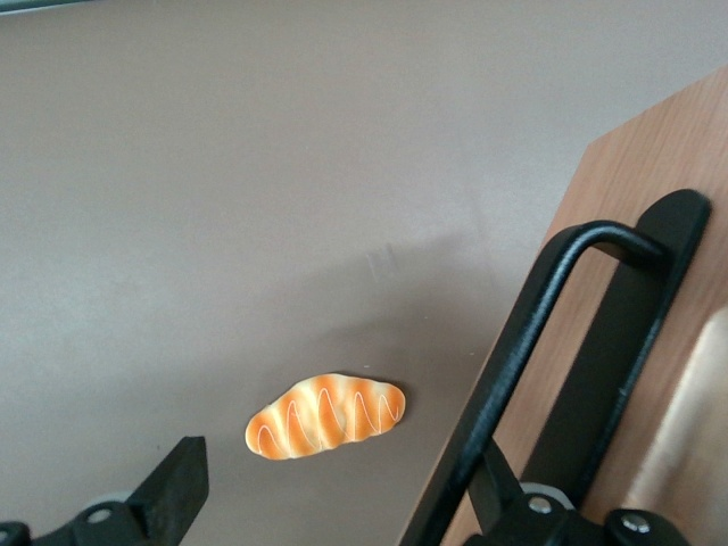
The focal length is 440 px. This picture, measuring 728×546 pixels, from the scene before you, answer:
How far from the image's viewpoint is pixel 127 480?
1.242ft

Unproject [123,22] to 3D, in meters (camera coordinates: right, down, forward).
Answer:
(-0.214, -0.225, 0.384)

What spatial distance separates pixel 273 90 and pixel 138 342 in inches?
9.93

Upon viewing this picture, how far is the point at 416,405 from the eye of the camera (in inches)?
15.58

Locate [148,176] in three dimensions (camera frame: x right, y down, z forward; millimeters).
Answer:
(-192, -90, 385)

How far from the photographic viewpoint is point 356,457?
391 millimetres

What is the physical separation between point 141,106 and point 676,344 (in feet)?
1.386

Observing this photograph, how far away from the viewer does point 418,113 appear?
0.401 meters

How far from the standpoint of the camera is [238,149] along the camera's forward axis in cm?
39.0

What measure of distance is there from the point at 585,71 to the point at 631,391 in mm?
382

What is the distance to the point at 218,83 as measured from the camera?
0.390m

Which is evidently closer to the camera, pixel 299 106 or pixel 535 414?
pixel 535 414

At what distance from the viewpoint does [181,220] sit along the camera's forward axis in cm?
38.6

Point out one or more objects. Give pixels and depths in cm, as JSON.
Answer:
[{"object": "toy bread roll", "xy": [324, 416], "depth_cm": 36.5}]

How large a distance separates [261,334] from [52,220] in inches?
8.07

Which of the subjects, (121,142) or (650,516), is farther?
(121,142)

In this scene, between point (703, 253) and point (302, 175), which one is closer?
point (703, 253)

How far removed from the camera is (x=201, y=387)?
38.4 cm
